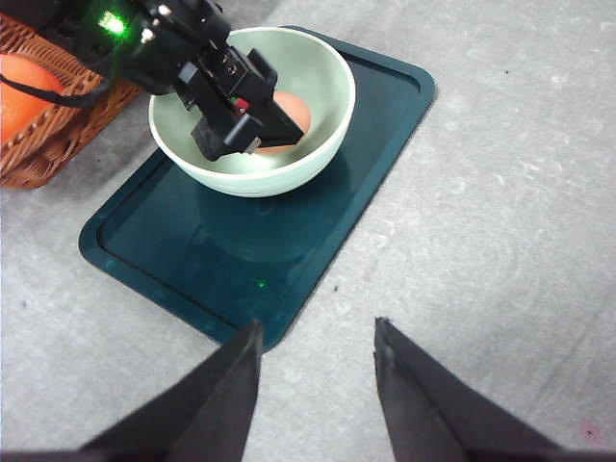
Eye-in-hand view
Camera distance of the point at (85, 407) (inches)?
10.0 inches
the camera and the point at (583, 197) more than 29 inches apart?
no
What is the Euclidean distance between the point at (1, 107) and the point at (359, 186) (inches)?
9.7 inches
From the camera, how far is the point at (359, 186) (inches)?
12.4 inches
the depth at the point at (143, 295) (inches)?
11.0 inches
